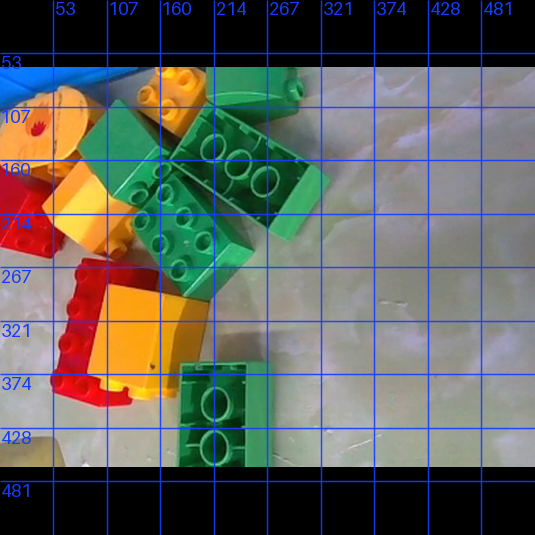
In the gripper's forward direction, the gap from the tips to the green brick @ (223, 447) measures 9 centimeters.
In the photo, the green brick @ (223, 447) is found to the left of the gripper.
